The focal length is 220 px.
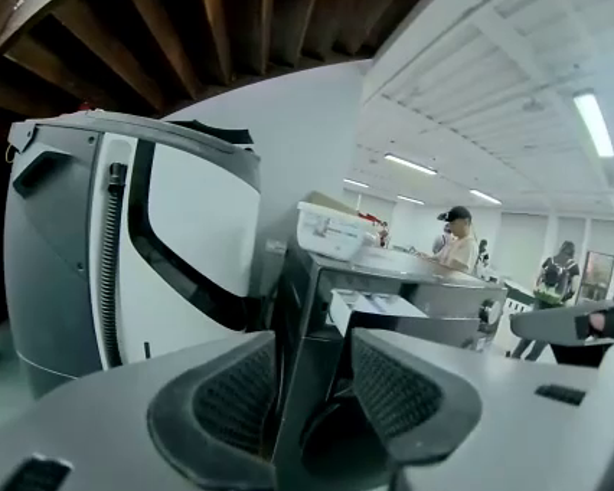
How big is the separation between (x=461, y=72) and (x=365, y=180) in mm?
3806

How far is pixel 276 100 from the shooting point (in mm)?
1519

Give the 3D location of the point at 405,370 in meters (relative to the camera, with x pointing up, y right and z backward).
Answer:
(-0.051, 0.039, -0.076)

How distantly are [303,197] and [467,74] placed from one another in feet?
6.740

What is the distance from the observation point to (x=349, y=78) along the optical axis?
5.391 ft

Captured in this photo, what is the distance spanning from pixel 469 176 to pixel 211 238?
5456 millimetres

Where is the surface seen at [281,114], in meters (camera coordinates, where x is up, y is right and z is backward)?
(1.052, -0.213, -1.566)

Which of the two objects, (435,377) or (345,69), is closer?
(435,377)

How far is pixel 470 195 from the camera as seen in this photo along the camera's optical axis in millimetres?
4838

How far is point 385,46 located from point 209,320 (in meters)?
2.196

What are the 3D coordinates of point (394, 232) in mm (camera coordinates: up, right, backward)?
(384, 2678, -6351)

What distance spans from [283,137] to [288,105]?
275 millimetres

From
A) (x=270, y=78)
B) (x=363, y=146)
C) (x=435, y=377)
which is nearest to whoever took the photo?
(x=435, y=377)

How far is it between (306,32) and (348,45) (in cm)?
41.2

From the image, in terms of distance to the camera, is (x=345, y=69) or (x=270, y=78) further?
(x=345, y=69)

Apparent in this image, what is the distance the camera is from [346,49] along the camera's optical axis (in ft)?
4.611

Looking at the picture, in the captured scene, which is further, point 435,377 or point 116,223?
point 116,223

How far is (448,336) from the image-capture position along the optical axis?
249 millimetres

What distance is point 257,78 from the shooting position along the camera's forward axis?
139.8 centimetres

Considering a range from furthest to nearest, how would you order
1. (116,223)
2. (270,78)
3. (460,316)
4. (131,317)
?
(270,78) → (460,316) → (131,317) → (116,223)

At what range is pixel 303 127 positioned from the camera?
1.649 metres

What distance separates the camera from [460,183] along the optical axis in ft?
15.047

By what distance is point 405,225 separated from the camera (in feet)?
20.018
